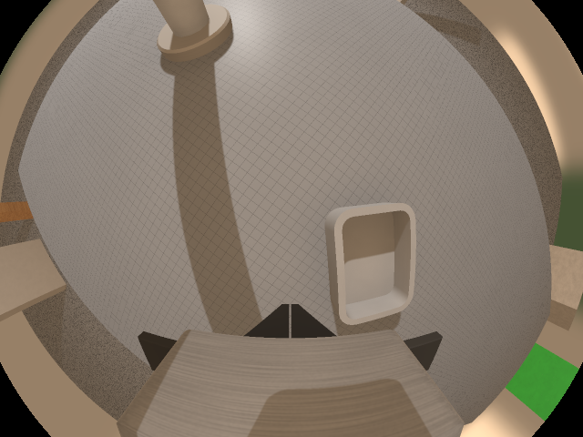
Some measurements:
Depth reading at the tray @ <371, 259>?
17.8 centimetres.
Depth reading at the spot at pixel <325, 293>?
18.1 centimetres.
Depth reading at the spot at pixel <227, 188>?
16.8 centimetres.
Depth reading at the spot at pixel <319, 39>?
16.0 centimetres.
